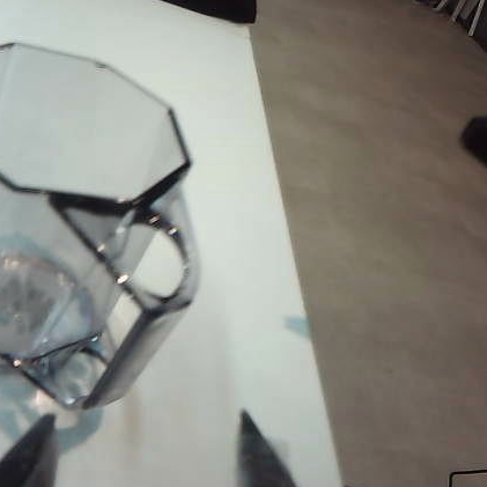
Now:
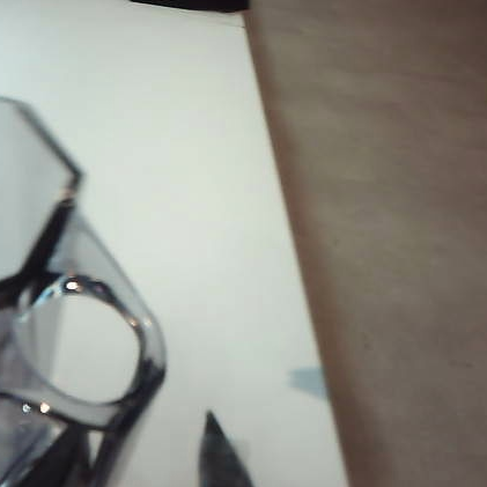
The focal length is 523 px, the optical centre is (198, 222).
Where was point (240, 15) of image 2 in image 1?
[247, 27]
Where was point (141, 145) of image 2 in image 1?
hidden
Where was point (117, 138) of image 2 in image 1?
hidden
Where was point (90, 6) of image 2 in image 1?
out of view
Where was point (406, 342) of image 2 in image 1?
[338, 343]
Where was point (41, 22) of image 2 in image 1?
[77, 5]
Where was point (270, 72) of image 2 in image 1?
hidden
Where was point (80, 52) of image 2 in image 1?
[112, 38]
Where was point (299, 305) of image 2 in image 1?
[286, 272]
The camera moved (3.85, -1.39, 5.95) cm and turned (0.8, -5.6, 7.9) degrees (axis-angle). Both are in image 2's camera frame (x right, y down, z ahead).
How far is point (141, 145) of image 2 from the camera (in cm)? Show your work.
In image 1: hidden, so can't triangulate
Depth ≈ 31.3 cm
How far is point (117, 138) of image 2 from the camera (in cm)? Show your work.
In image 1: hidden, so can't triangulate
Depth ≈ 31.4 cm
